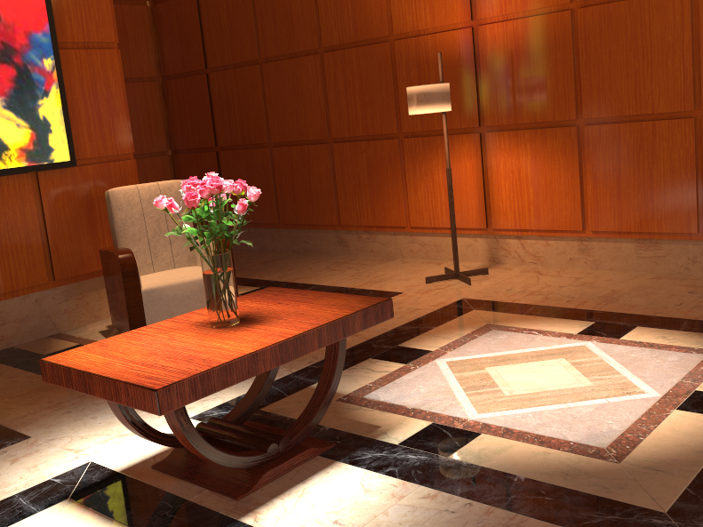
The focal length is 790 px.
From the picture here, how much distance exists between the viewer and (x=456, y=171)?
6.30 meters

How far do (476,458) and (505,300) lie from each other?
2.31 m

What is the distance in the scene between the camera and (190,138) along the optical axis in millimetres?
8415

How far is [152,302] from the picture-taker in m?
4.94

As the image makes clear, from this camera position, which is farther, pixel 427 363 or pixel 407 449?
pixel 427 363

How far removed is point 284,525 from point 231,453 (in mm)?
393

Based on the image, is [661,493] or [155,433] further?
[155,433]

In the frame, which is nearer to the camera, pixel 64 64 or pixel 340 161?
pixel 64 64

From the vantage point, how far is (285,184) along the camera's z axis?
299 inches

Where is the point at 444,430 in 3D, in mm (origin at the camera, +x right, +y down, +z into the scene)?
(377, 674, 3199)

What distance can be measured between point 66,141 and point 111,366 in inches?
123

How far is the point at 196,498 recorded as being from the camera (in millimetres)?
2839

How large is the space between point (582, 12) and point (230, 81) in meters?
3.72

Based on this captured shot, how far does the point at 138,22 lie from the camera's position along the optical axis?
826 centimetres

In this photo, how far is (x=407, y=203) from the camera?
6.71 metres

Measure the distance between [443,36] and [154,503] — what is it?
14.6ft

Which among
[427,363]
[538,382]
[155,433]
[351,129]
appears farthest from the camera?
[351,129]

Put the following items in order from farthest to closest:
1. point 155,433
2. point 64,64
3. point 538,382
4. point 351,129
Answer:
1. point 351,129
2. point 64,64
3. point 538,382
4. point 155,433

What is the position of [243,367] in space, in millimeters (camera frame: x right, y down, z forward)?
(-363, 347, 2642)

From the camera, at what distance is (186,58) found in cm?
819

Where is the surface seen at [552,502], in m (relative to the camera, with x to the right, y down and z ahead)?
(0.65, 0.77, 2.56)

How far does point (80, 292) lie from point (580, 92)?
12.5 feet

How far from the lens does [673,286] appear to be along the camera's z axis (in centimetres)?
505
